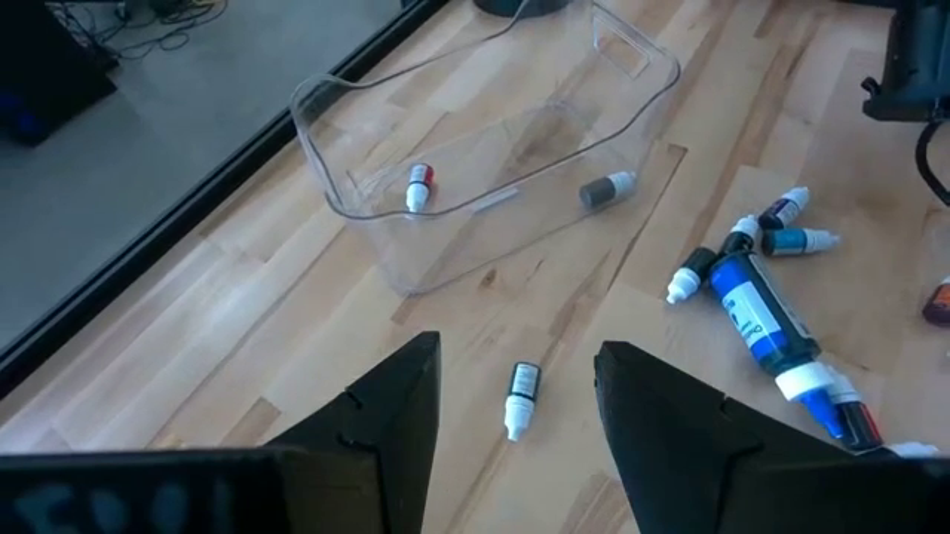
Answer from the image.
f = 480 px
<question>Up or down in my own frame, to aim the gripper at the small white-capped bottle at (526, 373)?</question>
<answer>down</answer>
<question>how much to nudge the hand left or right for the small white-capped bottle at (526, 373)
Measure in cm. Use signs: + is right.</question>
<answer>1.9</answer>
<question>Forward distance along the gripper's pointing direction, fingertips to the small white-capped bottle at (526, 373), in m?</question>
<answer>0.172</answer>
